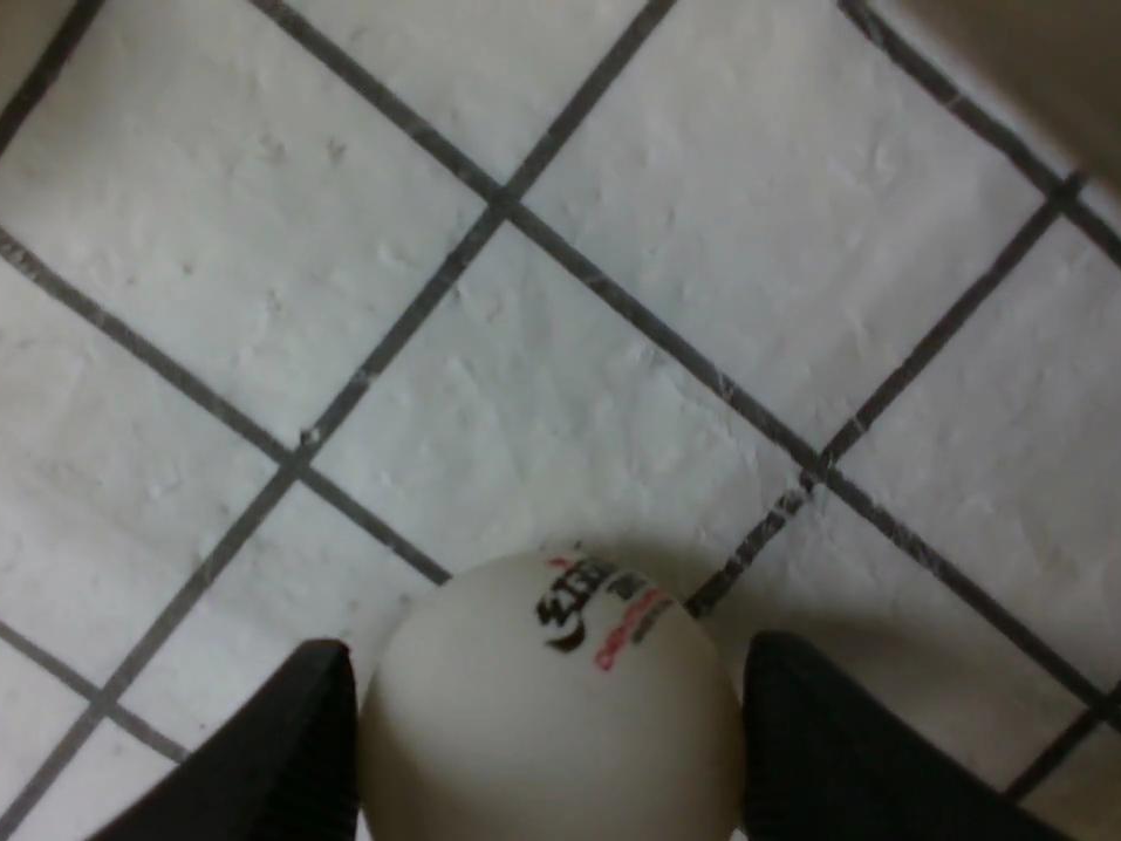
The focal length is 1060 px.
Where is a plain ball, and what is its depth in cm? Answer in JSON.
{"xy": [554, 733], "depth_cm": 9.6}
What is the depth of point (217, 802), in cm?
8.2
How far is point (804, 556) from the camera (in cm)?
12.9
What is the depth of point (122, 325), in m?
0.12
